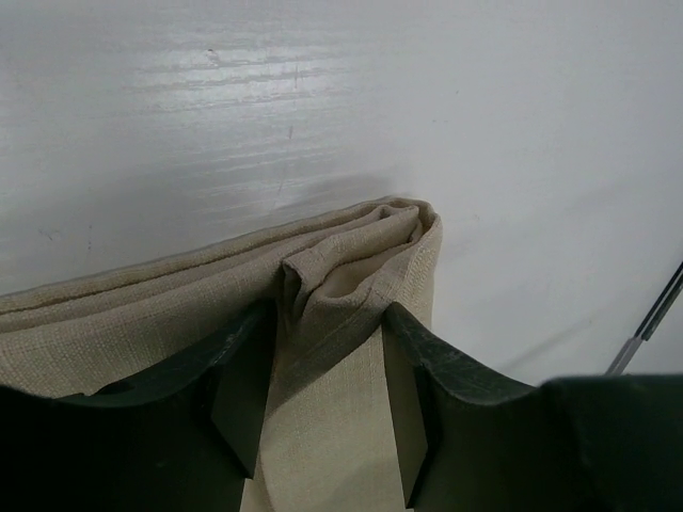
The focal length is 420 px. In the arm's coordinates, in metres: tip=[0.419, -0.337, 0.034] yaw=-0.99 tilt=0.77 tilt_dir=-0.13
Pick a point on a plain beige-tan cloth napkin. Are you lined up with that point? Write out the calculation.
Plain beige-tan cloth napkin: pixel (75, 336)
Where the gripper would land, going straight down: (328, 307)
Error right in the image ≈ -0.076 m
Error up in the image ≈ 0.010 m, after correcting for the viewing angle (in raw pixels, the point is below the landing spot)
Image right, in the arm's axes = (cos(yaw), sin(yaw)) = (cos(-0.99), sin(-0.99)) = (0.549, -0.836)
Image up, in the arm's axes = (-sin(yaw), cos(yaw)) = (0.836, 0.549)
Move = error right * image right + error up * image up = -0.076 * (0.549, -0.836) + 0.010 * (0.836, 0.549) = (-0.033, 0.069) m
Goal = tip + move = (0.419, -0.337) + (-0.033, 0.069) = (0.386, -0.268) m
Distance to move = sqrt((-0.033)^2 + 0.069^2) = 0.076 m
Lined up (within 0.02 m)? 0.076 >= 0.02, so no
